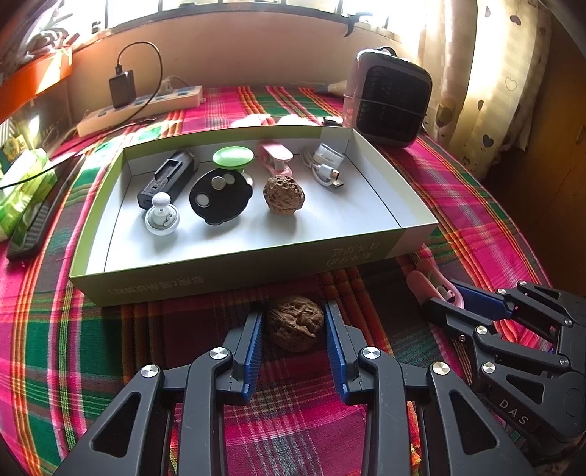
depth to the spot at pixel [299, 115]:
33cm
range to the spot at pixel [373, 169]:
21cm
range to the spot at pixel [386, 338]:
13cm
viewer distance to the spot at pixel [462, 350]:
12cm
